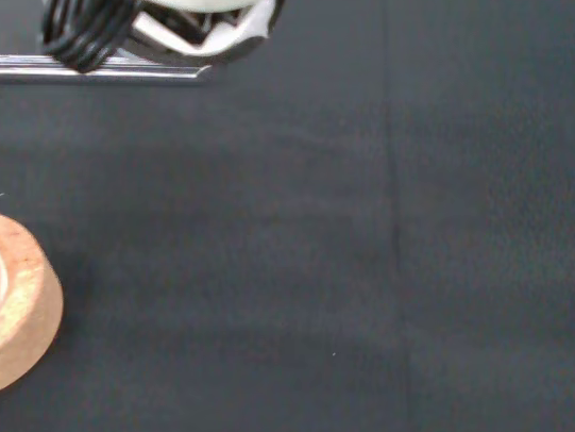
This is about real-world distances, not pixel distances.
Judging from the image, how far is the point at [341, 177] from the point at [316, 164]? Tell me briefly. The distance is about 0.016 m.
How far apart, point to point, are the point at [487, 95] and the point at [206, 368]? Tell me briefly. Around 0.227 m, point to point.
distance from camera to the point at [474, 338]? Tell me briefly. It's about 0.289 m away.
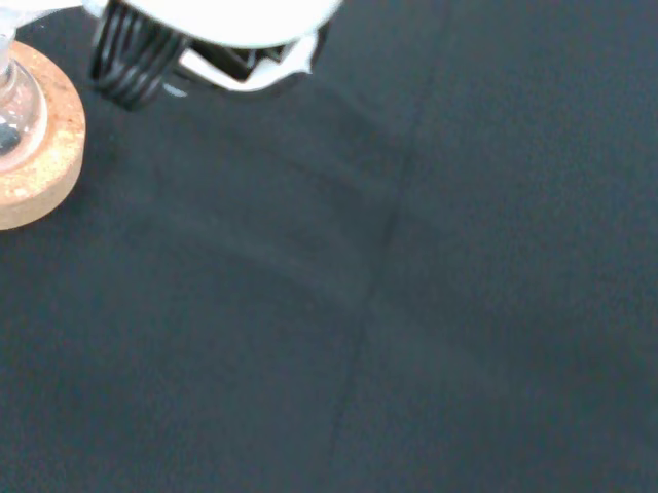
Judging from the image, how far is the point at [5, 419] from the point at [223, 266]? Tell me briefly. The distance is about 0.110 m.
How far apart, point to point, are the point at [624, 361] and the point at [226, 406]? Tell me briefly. Around 0.251 m, point to point.
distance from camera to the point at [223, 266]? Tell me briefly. It's about 0.303 m away.
